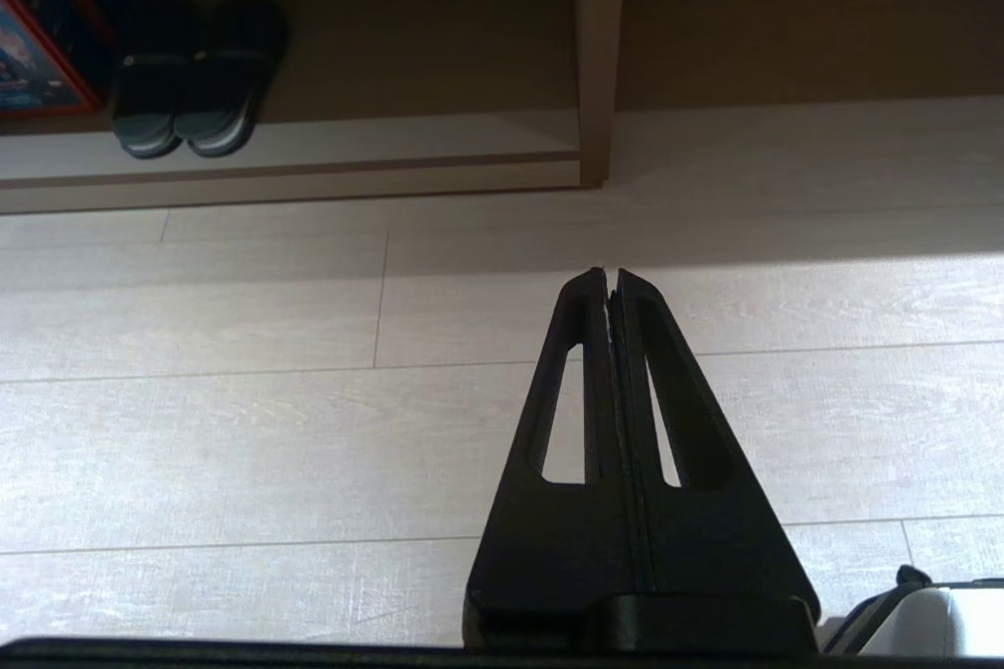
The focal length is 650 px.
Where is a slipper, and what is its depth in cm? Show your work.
Pixel: (247, 30)
Opposite edges: (193, 62), (266, 89)
Apparent size = sqrt((266 - 193)^2 + (89 - 62)^2) = 78 px
True size: about 10.2 cm
Distance from the camera = focal length * true size / apparent size = 650 * 10.2 / 78 = 85.0 cm
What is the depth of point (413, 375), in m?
0.76
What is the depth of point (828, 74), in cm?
95.8
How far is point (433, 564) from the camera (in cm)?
66.6
